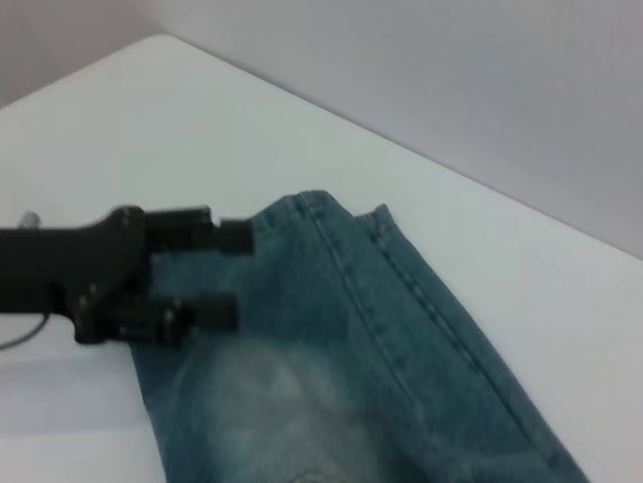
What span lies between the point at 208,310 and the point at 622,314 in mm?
239

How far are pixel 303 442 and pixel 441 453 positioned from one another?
7.1 cm

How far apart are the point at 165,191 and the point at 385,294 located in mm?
241

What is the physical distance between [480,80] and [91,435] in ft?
1.064

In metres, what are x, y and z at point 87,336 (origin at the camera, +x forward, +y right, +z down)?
(0.418, -0.116, 0.047)

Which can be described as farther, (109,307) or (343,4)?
(343,4)

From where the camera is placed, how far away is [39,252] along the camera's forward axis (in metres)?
0.434

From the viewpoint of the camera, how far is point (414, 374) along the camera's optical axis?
18.45 inches

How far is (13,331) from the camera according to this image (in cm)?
58.8

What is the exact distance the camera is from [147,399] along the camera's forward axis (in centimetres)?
50.2

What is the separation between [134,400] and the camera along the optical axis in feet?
1.688

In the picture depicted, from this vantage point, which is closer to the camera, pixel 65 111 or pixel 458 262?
pixel 458 262

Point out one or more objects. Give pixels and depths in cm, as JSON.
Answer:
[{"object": "hem", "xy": [325, 206], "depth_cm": 59.1}]

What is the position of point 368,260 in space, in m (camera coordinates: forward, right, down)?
(0.554, 0.031, 0.013)

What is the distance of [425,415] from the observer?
445mm

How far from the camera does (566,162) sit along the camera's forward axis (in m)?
0.517

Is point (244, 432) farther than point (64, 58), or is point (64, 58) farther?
point (64, 58)

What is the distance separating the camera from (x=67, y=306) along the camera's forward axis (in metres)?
0.424
